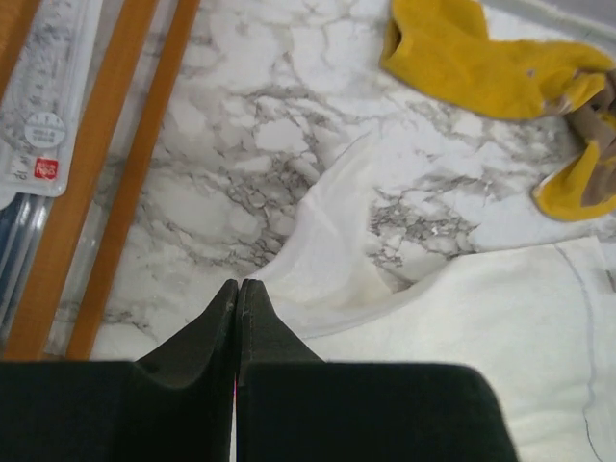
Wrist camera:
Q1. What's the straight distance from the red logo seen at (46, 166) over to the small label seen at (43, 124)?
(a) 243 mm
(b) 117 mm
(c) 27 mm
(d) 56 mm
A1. c

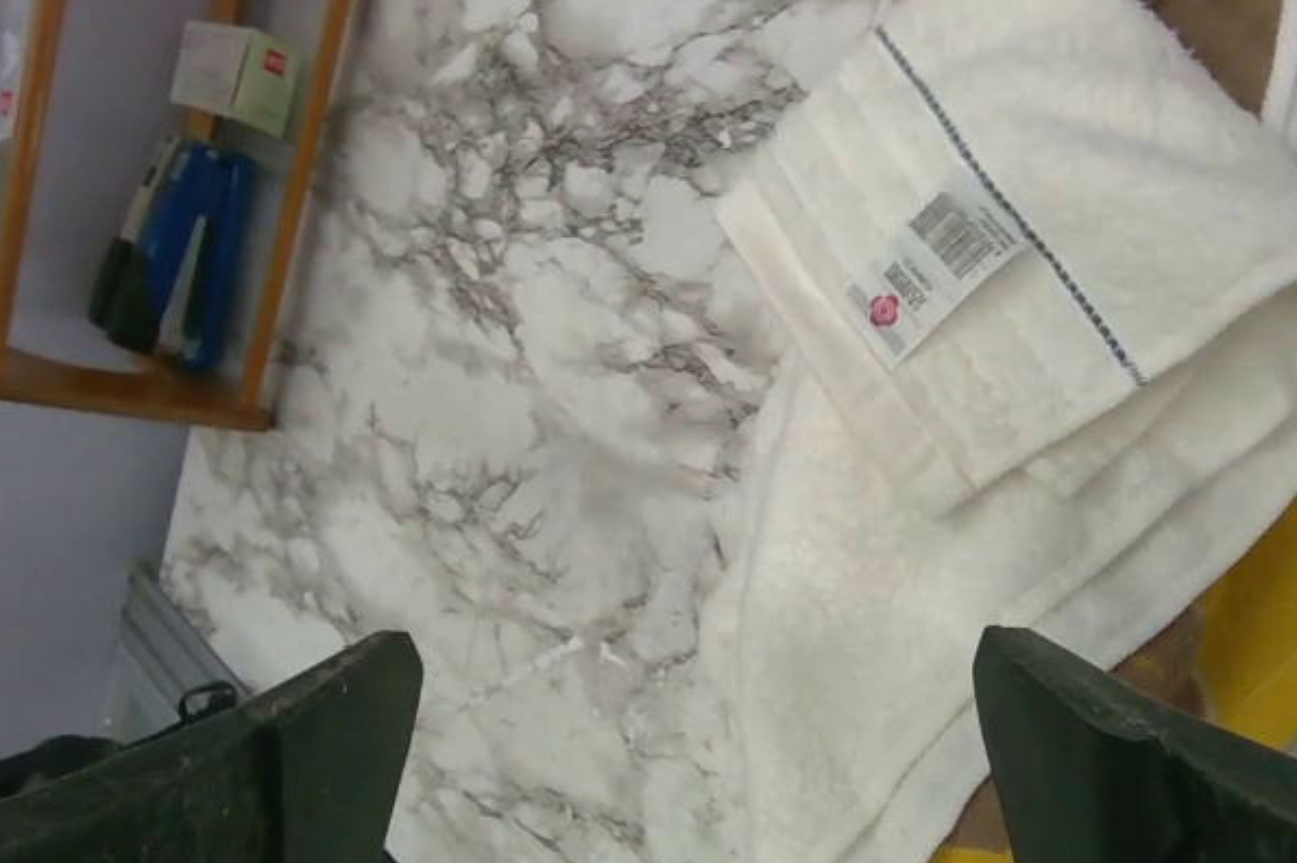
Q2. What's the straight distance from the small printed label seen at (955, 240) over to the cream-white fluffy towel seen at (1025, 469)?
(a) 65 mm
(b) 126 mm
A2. a

